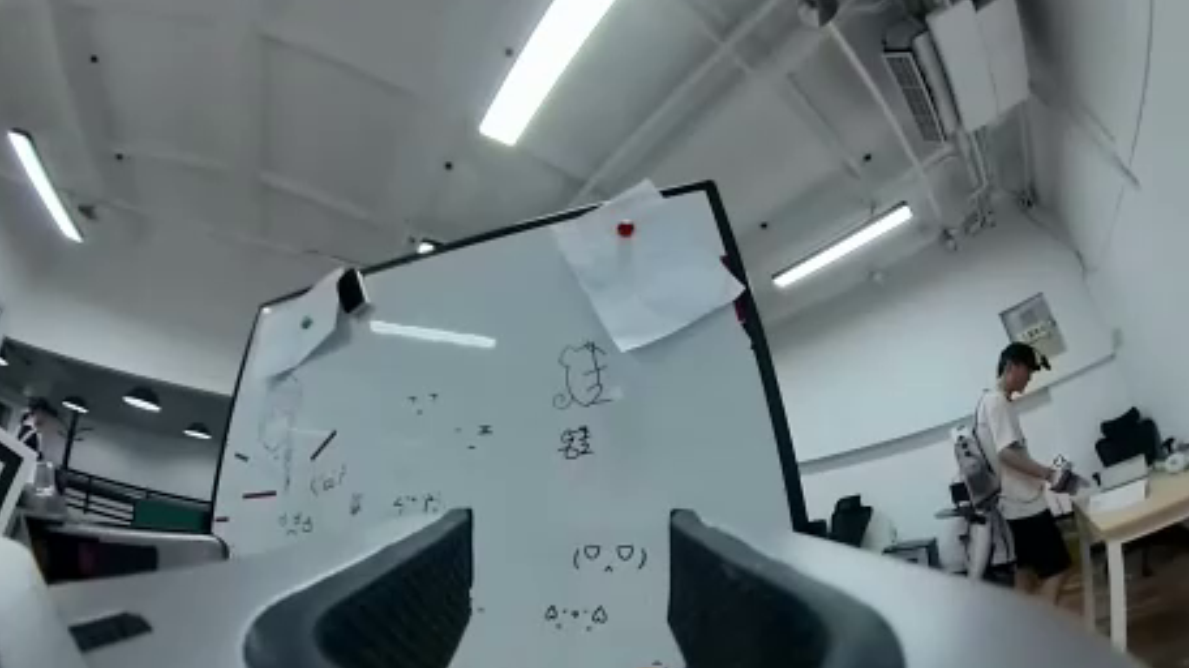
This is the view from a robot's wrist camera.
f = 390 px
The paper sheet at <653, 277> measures 21.6 cm across.
